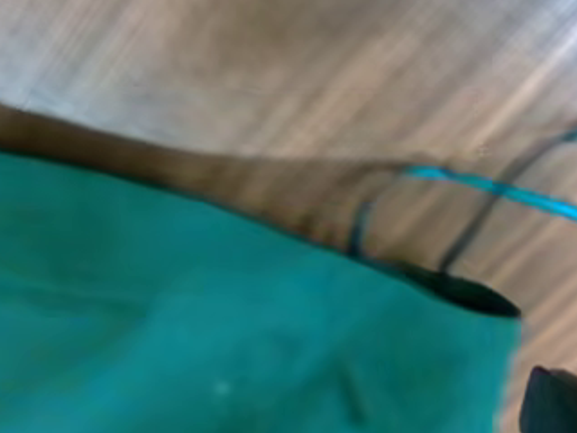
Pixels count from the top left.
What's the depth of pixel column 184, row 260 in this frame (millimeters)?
Roughly 163 millimeters from the viewpoint.

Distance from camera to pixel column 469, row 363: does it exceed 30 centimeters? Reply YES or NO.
NO

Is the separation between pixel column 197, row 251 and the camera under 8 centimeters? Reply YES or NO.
NO

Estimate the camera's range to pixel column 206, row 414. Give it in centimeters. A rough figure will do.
It's 19 centimeters away.

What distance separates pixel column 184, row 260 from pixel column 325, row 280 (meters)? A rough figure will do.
roughly 0.04 meters

